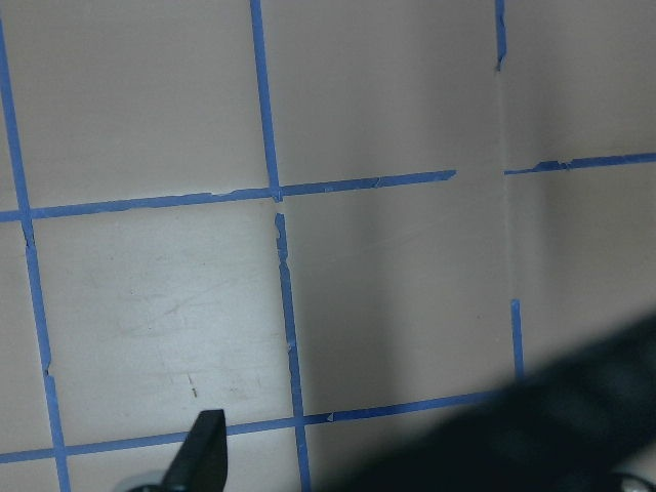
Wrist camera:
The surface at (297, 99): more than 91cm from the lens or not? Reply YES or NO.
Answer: NO
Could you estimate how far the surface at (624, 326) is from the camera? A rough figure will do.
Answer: About 53cm
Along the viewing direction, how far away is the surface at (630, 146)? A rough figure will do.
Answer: About 51cm
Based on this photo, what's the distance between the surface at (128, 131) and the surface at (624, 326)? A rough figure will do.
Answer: About 56cm
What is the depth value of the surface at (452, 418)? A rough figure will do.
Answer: About 52cm
